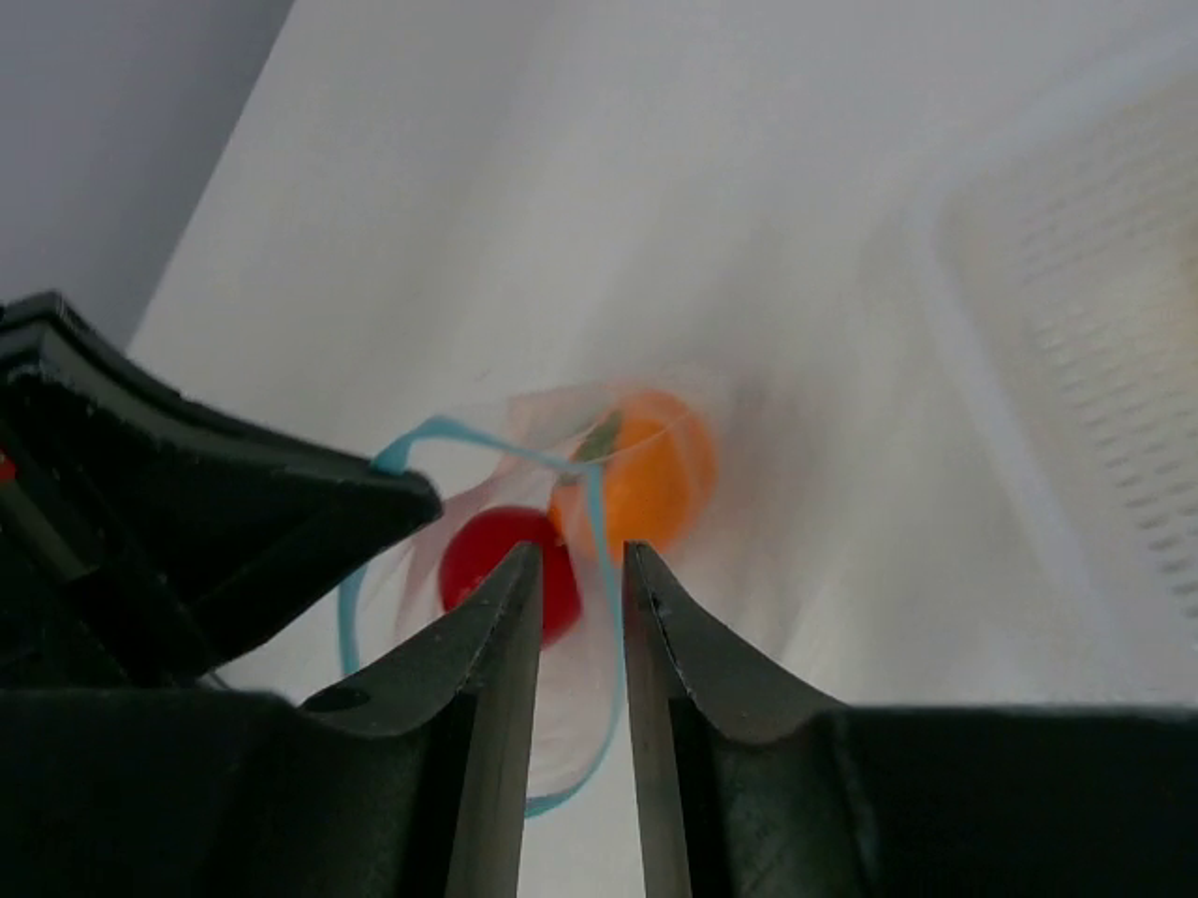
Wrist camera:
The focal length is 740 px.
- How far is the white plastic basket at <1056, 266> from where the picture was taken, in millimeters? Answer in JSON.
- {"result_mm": 339}
